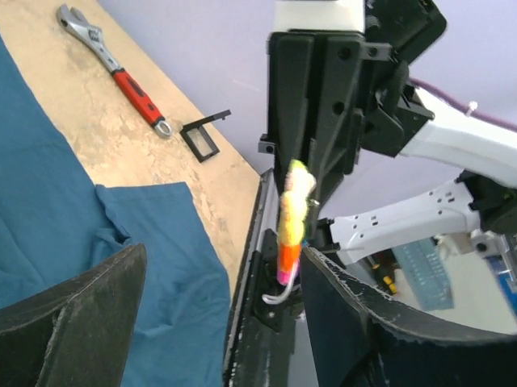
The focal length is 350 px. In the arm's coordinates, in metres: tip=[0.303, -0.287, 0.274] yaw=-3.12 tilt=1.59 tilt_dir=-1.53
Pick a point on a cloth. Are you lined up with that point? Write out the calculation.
Cloth: at (7, 223)
Where the gripper would land, going straight down: (6, 379)
Gap right in the image ~ -0.056 m
Gap up in the image ~ 0.130 m
Image right, in the arm's axes = (cos(yaw), sin(yaw)) = (cos(-3.12), sin(-3.12)) = (-1.000, -0.022)
Image up, in the arm's axes = (-sin(yaw), cos(yaw)) = (0.022, -1.000)
Move = gap right * image right + gap up * image up = -0.056 * (-1.000, -0.022) + 0.130 * (0.022, -1.000) = (0.059, -0.129) m
New position = tip + move = (0.303, -0.287) + (0.059, -0.129) = (0.362, -0.416) m
Length of the move = sqrt(0.059**2 + (-0.129)**2) = 0.142 m
Lined up (within 0.02 m)? 0.142 >= 0.02, so no
